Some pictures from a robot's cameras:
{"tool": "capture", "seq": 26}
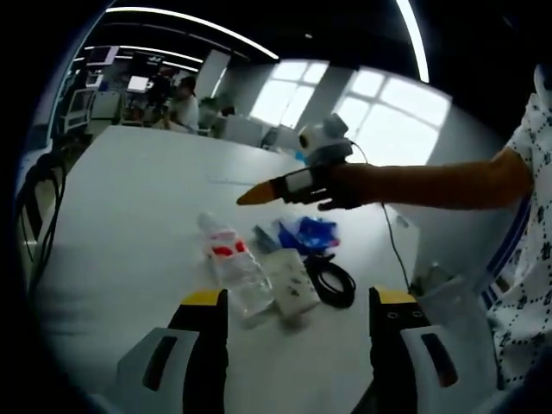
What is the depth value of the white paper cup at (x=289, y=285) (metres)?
0.212 meters.

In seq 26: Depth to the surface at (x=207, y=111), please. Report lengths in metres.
2.399 meters.

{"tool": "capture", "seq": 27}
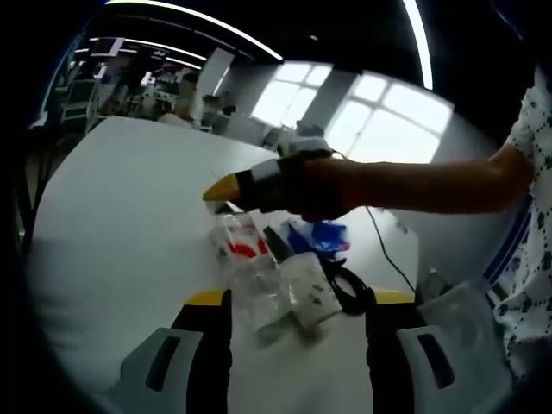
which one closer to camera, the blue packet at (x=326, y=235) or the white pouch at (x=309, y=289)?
The white pouch.

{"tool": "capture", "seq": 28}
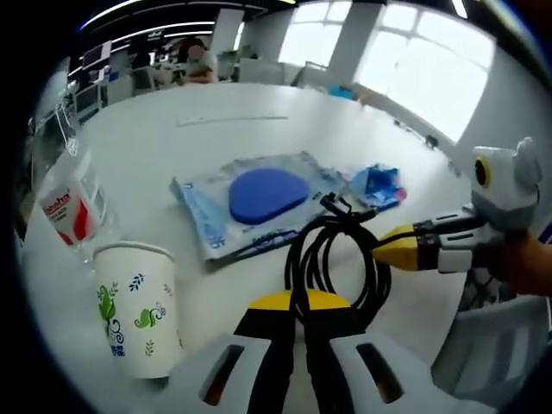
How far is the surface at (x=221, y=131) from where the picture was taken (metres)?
0.322 meters.

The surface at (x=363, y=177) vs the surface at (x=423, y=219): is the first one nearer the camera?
Yes.

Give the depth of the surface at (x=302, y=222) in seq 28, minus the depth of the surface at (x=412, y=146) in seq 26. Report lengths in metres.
-1.834 meters.

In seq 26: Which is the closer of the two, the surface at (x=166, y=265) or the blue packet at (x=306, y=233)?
The surface at (x=166, y=265).

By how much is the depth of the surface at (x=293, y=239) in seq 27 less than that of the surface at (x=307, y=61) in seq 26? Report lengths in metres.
2.609 meters.

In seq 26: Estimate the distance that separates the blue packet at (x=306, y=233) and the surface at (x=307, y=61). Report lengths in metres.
4.217 meters.

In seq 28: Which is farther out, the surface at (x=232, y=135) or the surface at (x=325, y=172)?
The surface at (x=232, y=135).

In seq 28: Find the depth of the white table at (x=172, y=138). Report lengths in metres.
0.273 meters.

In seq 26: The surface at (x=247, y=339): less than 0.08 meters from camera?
No.

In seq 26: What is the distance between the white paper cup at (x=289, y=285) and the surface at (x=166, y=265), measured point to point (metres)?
0.171 meters.

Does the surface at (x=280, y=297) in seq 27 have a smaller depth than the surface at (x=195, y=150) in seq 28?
Yes.

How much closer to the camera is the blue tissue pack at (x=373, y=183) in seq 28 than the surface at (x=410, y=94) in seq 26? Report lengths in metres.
1.632 meters.

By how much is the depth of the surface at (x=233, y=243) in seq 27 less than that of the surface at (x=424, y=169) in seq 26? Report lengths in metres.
0.065 meters.

